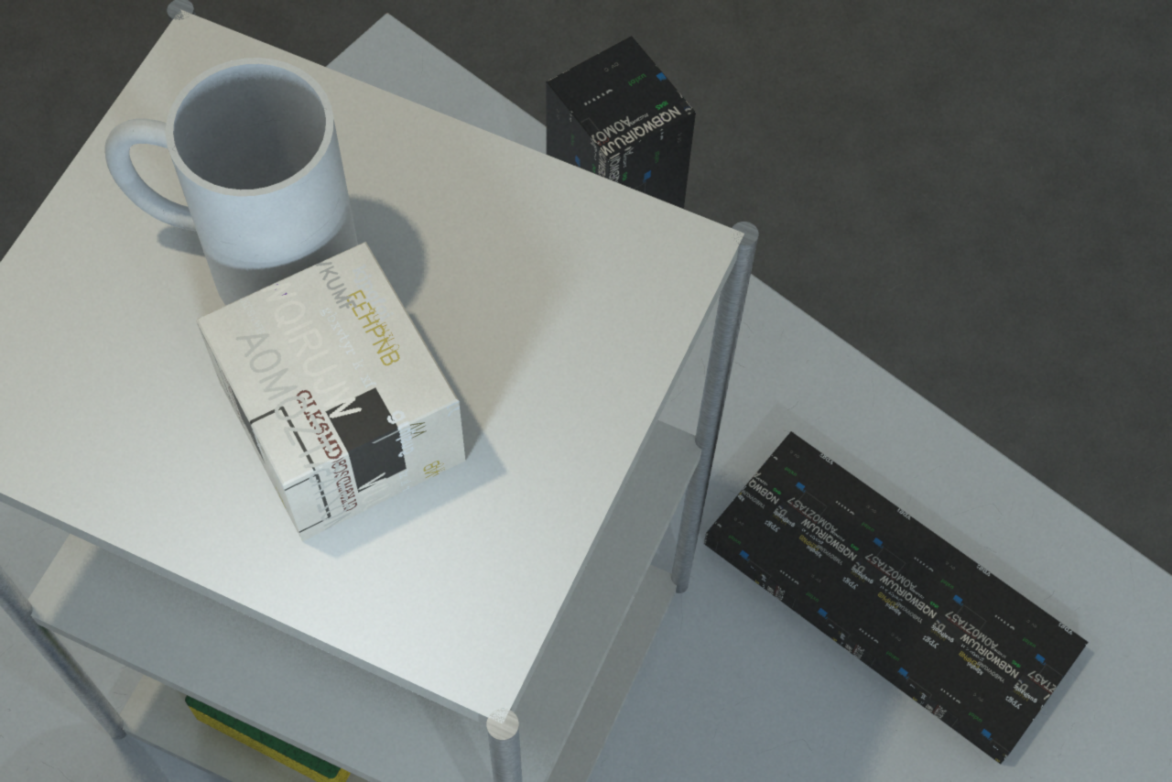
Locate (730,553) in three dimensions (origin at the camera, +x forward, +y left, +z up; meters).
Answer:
(1.199, -0.098, -0.111)

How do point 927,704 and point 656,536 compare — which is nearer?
point 656,536

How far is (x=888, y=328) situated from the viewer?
2.01 m

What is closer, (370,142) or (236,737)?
(370,142)

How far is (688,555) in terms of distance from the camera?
1139 millimetres

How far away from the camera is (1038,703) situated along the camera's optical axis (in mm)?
1150

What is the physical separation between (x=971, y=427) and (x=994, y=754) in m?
0.85

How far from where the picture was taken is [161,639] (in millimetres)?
936

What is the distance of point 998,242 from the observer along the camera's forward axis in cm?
206.5

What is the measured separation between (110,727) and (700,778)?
383 mm

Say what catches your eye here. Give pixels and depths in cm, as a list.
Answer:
- mug (247,149): 74.8 cm

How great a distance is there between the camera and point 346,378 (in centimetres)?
69.1

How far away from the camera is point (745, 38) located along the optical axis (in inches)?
86.23

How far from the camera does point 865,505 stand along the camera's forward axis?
3.970 feet

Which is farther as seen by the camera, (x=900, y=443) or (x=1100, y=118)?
(x=1100, y=118)

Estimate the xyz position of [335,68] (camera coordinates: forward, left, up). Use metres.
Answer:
(1.394, 0.199, 0.256)

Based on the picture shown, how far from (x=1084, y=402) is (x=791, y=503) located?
0.87 m

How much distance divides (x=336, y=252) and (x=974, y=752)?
2.062 feet
